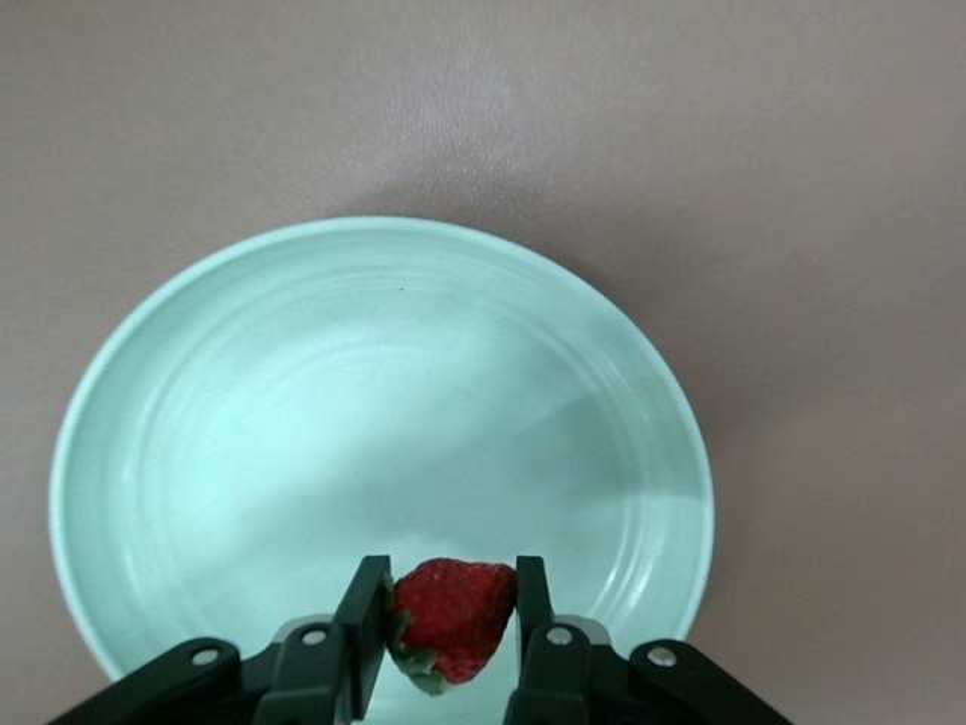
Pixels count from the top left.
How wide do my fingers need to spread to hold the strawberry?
26 mm

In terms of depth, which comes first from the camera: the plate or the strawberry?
The strawberry

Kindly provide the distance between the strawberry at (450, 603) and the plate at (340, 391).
78 mm

